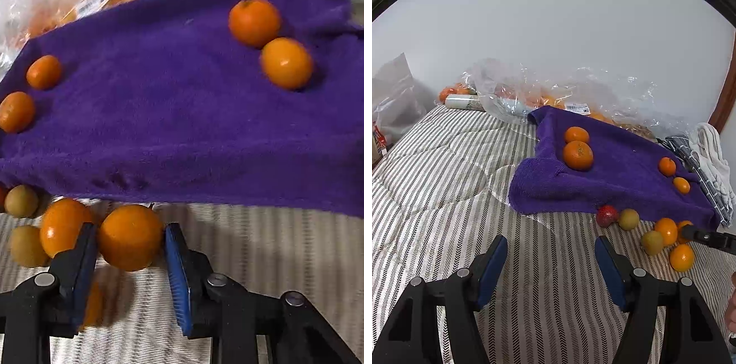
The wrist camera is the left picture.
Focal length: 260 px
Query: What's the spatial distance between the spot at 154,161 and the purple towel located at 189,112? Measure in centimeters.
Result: Just about 6 cm.
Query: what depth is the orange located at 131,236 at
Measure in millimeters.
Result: I'd say 105 mm.
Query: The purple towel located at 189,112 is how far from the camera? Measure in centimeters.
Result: About 17 cm.
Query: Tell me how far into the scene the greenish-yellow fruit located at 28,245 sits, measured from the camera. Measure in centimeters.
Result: It's roughly 13 cm from the lens.
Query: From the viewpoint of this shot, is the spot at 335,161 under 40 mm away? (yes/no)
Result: No.
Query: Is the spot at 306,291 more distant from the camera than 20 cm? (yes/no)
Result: No.
